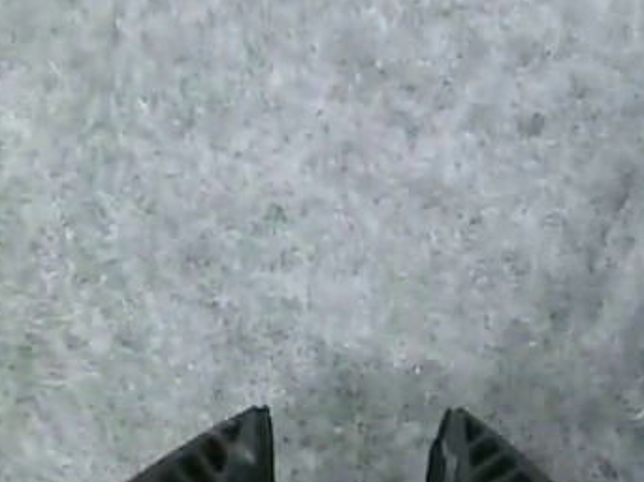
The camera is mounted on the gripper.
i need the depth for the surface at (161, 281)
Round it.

6 in

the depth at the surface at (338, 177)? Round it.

6 in

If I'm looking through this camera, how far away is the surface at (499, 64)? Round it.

7 in

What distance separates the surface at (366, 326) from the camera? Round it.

6 in

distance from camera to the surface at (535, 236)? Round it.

6 in

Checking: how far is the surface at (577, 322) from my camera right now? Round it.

6 in

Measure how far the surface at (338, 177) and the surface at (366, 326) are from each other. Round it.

1 in

